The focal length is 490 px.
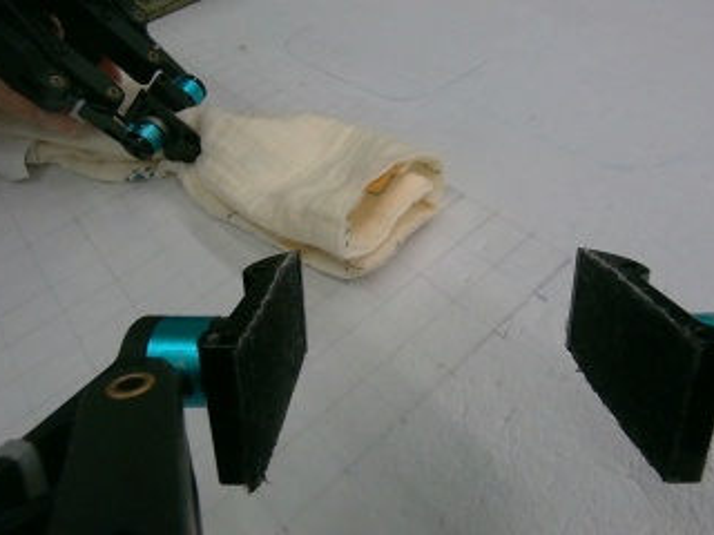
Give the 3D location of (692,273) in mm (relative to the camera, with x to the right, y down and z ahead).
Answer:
(127, 2, 175)

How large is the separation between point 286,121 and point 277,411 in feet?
0.581

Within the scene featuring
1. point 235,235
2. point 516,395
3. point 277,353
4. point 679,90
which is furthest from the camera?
point 679,90

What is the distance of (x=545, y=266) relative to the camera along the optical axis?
18.9 cm

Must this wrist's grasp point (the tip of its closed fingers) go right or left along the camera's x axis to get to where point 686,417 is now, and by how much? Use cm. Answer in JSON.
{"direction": "right", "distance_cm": 3.2}

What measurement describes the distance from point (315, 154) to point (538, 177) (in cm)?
10.4

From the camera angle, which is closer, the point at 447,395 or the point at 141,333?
the point at 141,333

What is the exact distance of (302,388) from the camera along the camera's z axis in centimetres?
17.1

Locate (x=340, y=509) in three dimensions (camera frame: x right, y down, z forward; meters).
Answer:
(-0.005, 0.071, 0.143)

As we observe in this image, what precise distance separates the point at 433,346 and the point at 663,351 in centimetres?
10.5

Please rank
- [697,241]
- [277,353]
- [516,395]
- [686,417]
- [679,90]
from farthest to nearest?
[679,90] > [697,241] > [516,395] > [277,353] > [686,417]

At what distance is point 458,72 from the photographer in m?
0.296

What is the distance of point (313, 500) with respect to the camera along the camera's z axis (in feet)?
0.479

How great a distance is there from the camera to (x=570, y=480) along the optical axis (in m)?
0.137

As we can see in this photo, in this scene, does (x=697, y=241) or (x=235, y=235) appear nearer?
(x=697, y=241)

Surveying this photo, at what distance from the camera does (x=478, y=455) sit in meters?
0.146

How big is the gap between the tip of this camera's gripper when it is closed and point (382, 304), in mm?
79

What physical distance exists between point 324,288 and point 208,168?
9.2 centimetres

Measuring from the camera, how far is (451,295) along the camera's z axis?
187 mm

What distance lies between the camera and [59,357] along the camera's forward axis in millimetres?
199

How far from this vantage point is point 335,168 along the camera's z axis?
0.211m

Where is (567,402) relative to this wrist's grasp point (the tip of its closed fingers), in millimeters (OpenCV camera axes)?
(52, 37, 40)

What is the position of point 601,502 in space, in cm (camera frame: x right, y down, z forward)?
(6.9, 6.6, 13.1)

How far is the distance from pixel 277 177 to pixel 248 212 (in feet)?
0.067

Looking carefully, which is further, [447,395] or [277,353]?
[447,395]

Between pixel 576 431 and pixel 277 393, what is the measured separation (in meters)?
0.105

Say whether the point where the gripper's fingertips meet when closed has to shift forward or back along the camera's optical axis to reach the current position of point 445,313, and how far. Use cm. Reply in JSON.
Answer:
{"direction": "forward", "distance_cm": 7.1}
